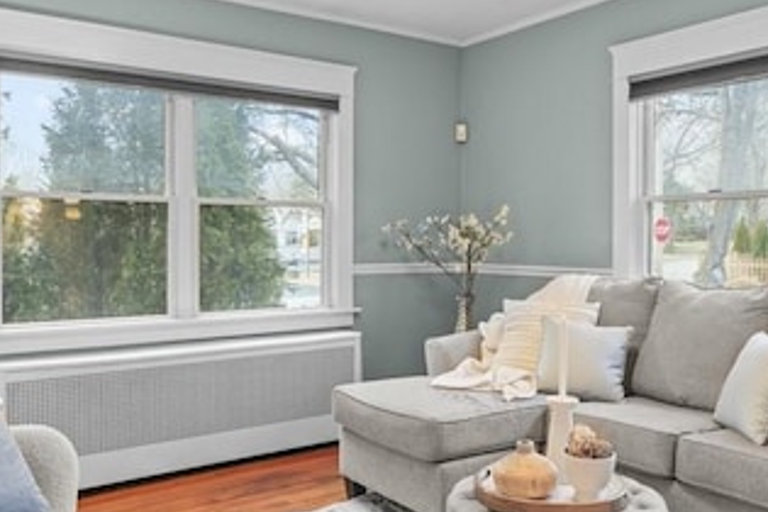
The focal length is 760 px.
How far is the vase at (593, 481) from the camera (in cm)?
215.4
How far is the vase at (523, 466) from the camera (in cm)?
217.8
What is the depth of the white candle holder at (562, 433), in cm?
231.6
